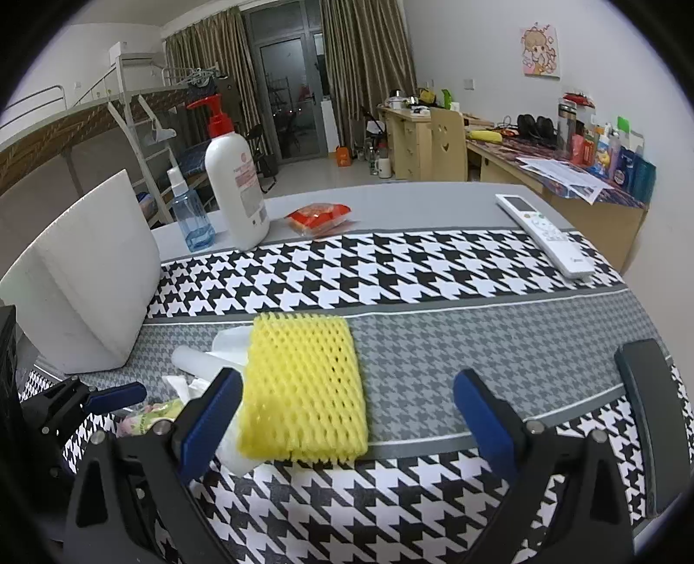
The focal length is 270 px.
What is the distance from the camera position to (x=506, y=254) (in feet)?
0.824

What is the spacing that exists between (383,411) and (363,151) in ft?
11.170

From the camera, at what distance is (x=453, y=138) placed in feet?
2.594

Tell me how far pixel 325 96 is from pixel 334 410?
12.738 feet

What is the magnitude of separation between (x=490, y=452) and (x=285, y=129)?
405.2 cm

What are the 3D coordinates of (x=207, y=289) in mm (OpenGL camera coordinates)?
(-158, 8, -270)

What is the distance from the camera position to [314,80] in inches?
105.91

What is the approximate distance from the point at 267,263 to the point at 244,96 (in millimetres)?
3732

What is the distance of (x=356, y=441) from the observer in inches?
4.52

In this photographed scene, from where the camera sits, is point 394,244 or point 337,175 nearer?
point 394,244

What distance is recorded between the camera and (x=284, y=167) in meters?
3.399

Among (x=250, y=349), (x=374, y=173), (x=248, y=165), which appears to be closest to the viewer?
(x=250, y=349)

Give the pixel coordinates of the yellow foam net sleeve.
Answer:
[303, 390]

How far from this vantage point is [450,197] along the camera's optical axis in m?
0.362

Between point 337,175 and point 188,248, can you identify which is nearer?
point 188,248

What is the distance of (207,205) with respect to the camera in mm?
2594

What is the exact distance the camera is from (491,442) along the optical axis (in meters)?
0.071

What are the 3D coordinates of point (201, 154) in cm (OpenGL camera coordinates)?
(-181.3, 175.0, -259.0)
